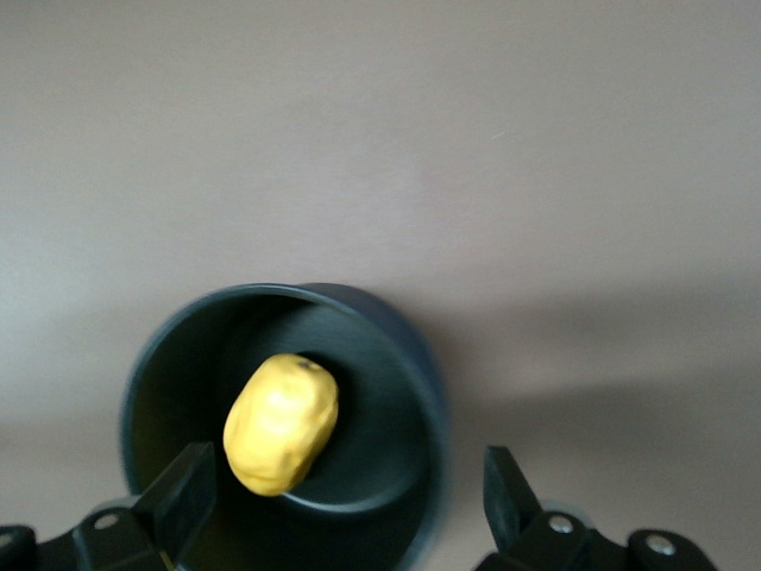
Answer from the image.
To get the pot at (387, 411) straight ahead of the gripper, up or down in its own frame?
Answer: Down.
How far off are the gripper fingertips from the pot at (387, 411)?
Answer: About 5.1 inches.
